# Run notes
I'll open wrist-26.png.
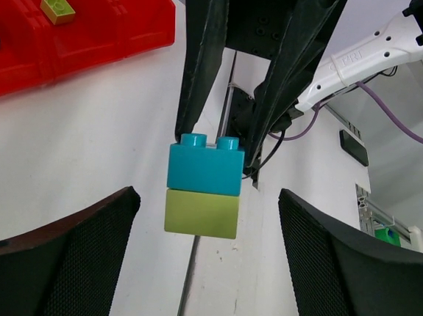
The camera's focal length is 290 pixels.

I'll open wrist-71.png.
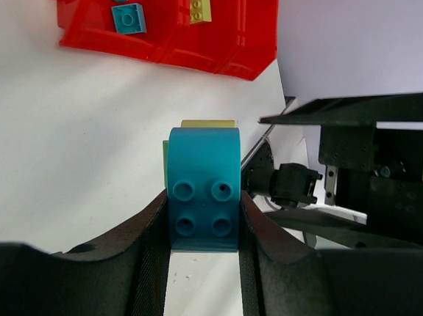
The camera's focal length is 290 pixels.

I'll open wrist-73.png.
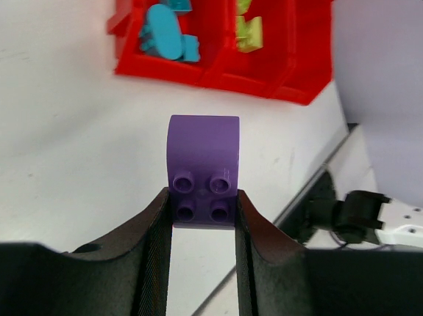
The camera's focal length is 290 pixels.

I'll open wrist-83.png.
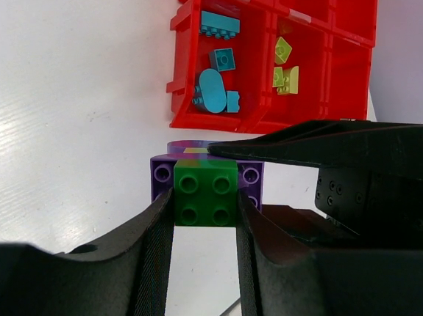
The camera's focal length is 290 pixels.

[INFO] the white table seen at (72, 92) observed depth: 35.5 cm.
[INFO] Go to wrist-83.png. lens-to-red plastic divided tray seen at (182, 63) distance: 37.6 cm.
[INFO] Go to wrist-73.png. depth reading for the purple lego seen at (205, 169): 12.7 cm.
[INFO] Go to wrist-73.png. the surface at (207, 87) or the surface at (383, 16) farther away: The surface at (383, 16).
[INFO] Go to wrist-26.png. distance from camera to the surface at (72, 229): 9.1 cm.
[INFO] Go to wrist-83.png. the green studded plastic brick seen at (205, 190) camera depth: 13.8 cm.
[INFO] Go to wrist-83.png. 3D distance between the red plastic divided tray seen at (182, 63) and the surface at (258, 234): 32.7 cm.
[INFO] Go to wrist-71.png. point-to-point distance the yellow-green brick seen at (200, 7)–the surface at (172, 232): 39.2 cm.
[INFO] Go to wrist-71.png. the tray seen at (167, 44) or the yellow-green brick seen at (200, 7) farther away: The yellow-green brick.
